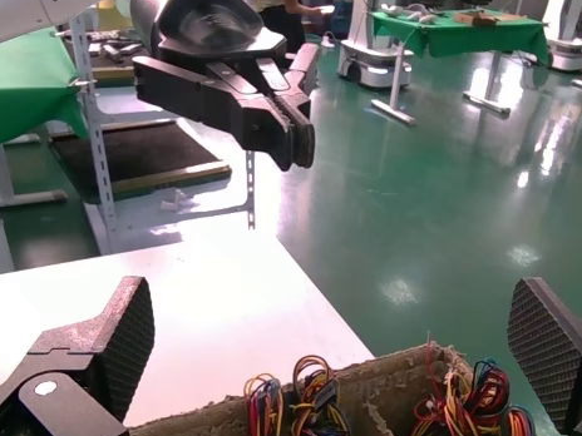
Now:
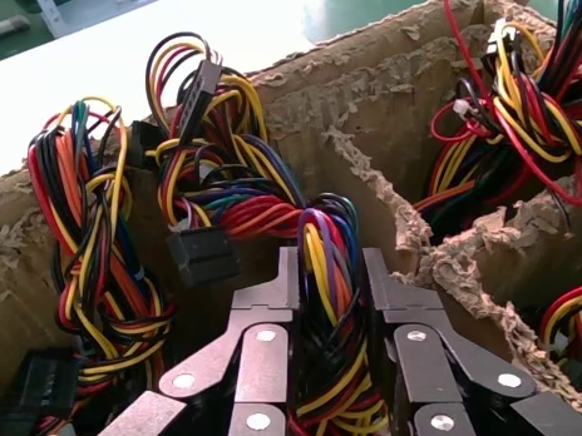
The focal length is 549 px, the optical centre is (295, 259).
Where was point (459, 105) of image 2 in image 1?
[428, 403]
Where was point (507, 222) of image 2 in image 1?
out of view
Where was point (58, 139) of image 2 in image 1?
[263, 398]
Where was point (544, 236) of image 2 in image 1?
out of view
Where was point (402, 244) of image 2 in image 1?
out of view
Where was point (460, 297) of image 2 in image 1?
out of view
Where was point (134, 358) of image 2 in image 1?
out of view
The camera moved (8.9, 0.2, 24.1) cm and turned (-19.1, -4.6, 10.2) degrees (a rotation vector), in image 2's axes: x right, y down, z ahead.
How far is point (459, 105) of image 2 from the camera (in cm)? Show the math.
Match in image 1: (428, 403)
Lens distortion: small
With the camera's turn undone = (428, 403) rotated by (19.1, 4.6, -10.2) degrees = (479, 189)
Parallax in y = 189 - 105 = 84 px
Pixels from centre = 189 - 259 = -70 px
Depth = (focal length · move down - pixels from centre · move ahead) / parallax = (549 · 0.2 - (-70) · 24.1) / 84 = (109.8 - (-1687)) / 84 = 1796.8 / 84 = 21.4 cm
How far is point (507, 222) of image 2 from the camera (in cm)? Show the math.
Match in image 1: out of view, so can't triangulate
Depth ≈ 19.1 cm
